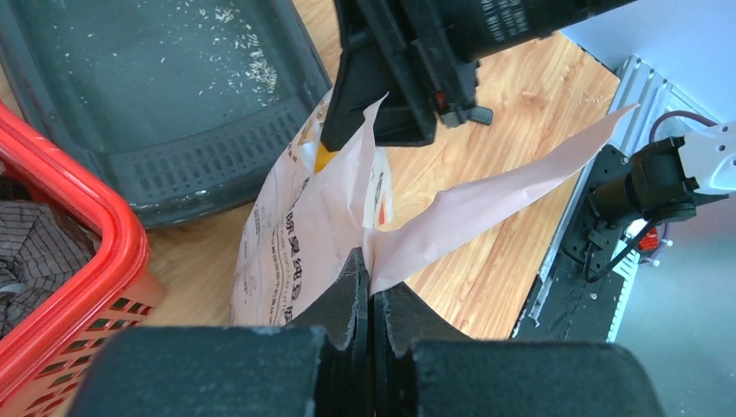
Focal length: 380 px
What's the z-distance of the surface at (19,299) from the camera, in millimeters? 231 millimeters
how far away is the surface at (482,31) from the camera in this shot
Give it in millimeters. 159 millimeters
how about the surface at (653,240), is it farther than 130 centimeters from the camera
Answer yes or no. no
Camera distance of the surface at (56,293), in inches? 5.5 inches
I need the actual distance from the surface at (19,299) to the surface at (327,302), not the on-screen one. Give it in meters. 0.255 meters
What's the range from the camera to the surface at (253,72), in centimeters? 44.5 centimeters
